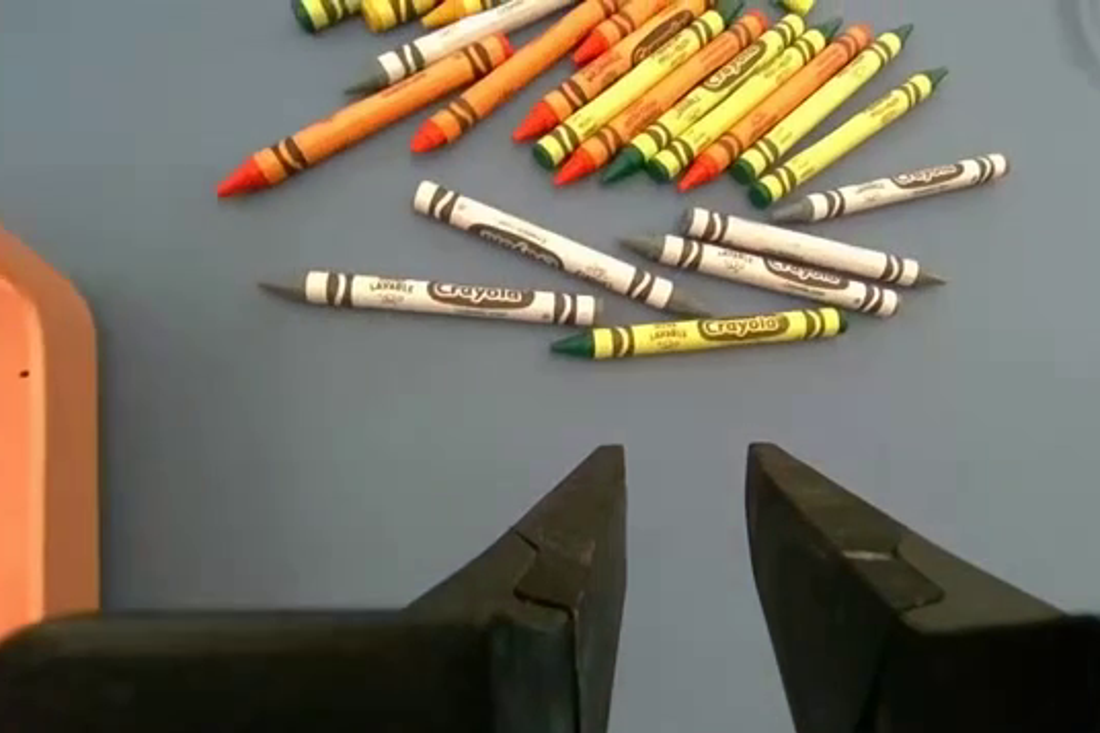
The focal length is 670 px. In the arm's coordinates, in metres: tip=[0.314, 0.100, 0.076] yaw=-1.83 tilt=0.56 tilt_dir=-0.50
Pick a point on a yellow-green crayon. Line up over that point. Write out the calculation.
Yellow-green crayon: pixel (918, 89)
Where the gripper would land: (623, 485)
Error right in the image: about 0.101 m
Error up in the image: about 0.133 m
Image right, in the arm's axes = (cos(yaw), sin(yaw)) = (cos(-1.83), sin(-1.83)) = (-0.256, -0.967)
Image up, in the arm's axes = (-sin(yaw), cos(yaw)) = (0.967, -0.256)
Move = error right * image right + error up * image up = 0.101 * (-0.256, -0.967) + 0.133 * (0.967, -0.256) = (0.103, -0.132) m
Target = tip + move = (0.314, 0.100) + (0.103, -0.132) = (0.417, -0.032) m
Distance to move = sqrt(0.103^2 + (-0.132)^2) = 0.167 m
Lined up to begin with (within 0.02 m)? 0.167 >= 0.02, so no
